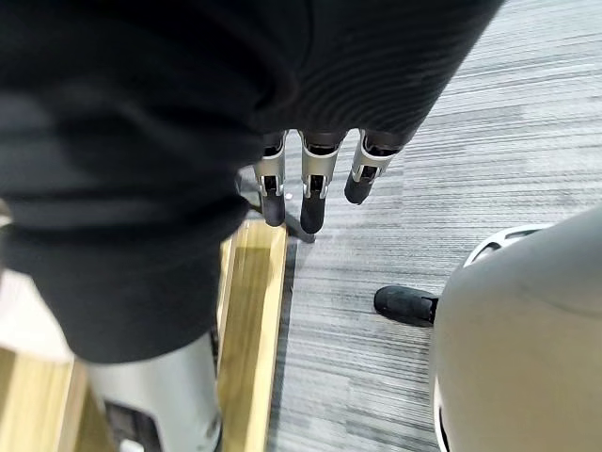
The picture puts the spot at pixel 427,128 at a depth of 22 inches.
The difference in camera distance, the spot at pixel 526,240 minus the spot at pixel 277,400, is -16 inches.
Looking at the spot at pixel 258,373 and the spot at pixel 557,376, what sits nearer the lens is the spot at pixel 557,376.
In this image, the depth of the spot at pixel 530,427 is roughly 5 inches.
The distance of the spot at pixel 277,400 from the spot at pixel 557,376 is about 21 inches.
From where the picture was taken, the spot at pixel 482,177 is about 20 inches away.
